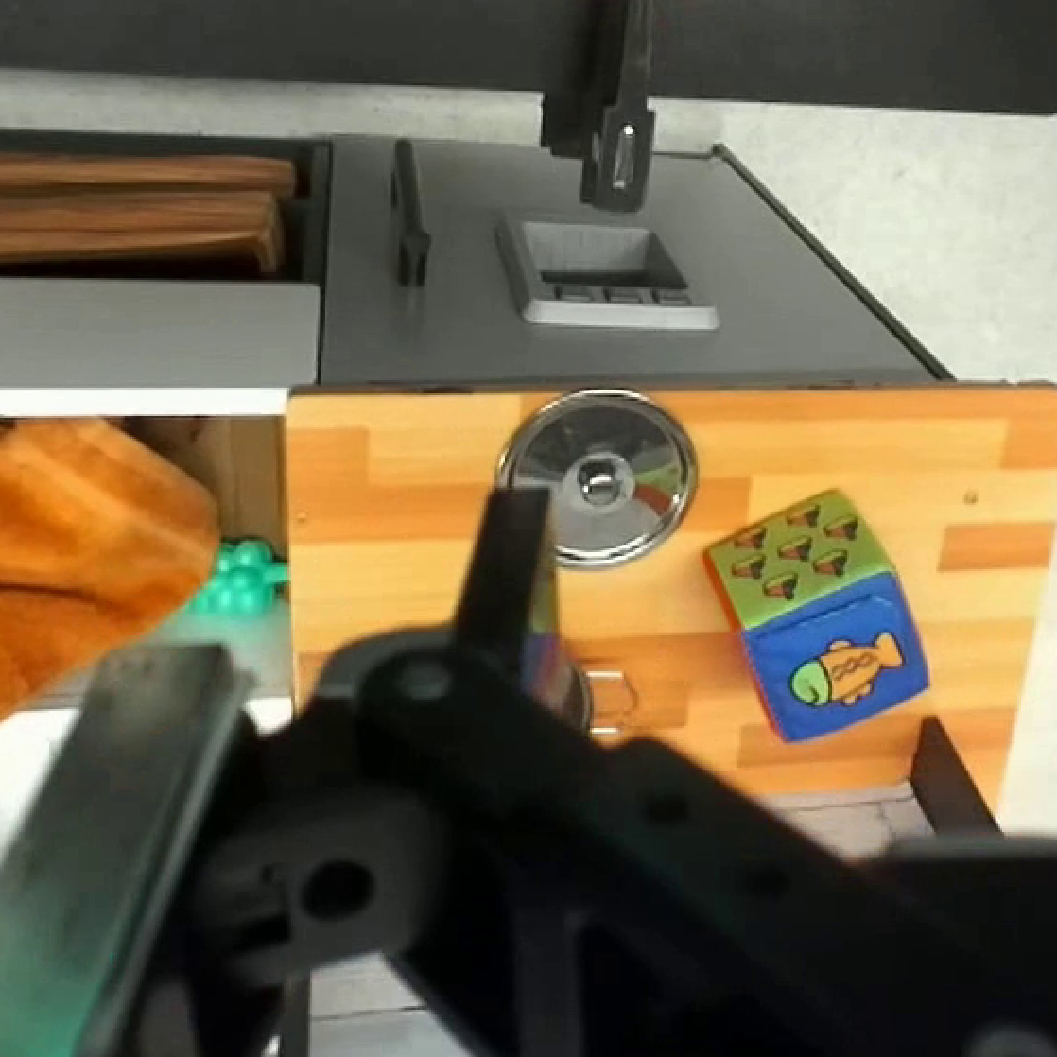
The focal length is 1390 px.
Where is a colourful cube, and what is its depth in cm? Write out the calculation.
Position in the image: (819, 621)
Opposite edges: (778, 513), (864, 721)
Size in pixels = √((864 - 778)² + (721 - 513)²) = 225 px
Real size ≈ 11.0 cm
Distance from the camera = focal length · real size / size in pixels = 1390 · 11.0 / 225 = 68.0 cm
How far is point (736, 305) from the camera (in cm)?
82.3
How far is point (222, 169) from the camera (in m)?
1.017
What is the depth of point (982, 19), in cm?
47.6
